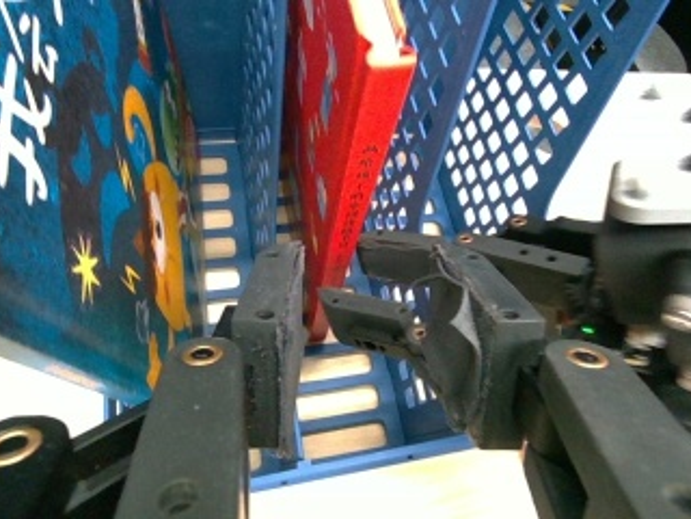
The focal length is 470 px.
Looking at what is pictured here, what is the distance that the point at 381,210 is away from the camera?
31.7 cm

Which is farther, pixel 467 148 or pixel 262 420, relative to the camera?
pixel 467 148

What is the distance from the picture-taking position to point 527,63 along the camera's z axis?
0.286 meters

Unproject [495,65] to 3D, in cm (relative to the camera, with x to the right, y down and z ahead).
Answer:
(10.0, -13.0, 31.7)

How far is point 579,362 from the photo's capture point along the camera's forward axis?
0.071m

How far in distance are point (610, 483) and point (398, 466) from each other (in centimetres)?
27.4

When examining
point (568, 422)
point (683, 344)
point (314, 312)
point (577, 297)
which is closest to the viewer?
point (568, 422)

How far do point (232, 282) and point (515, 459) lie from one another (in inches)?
9.05

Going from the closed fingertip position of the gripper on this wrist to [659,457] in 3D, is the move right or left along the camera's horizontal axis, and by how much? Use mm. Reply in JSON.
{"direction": "right", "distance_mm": 30}

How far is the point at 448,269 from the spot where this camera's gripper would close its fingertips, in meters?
0.021

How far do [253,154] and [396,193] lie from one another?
9.0 cm

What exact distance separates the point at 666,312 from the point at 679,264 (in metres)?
0.013

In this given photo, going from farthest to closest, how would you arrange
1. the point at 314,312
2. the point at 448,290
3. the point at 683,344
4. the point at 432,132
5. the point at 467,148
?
1. the point at 467,148
2. the point at 314,312
3. the point at 432,132
4. the point at 683,344
5. the point at 448,290

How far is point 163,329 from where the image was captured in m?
0.189

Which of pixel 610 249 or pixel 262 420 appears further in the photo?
pixel 610 249

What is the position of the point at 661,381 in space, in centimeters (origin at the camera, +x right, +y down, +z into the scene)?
(8.3, 3.2, 12.5)

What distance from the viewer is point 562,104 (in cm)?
26.5

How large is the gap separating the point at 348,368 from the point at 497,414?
246 mm

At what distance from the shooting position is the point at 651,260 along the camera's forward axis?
115 mm

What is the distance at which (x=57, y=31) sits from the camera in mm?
117

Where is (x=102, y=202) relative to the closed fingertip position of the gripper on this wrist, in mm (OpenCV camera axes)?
(-77, -25, 23)

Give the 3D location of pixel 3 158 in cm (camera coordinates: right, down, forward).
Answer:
(-6.6, -1.9, 8.7)

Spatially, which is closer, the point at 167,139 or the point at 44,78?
the point at 44,78

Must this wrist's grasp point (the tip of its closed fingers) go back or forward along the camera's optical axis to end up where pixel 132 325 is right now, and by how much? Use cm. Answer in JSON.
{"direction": "forward", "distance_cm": 3.9}

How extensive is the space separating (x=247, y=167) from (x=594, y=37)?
218mm

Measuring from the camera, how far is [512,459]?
0.322 metres

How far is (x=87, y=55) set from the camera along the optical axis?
0.136 m
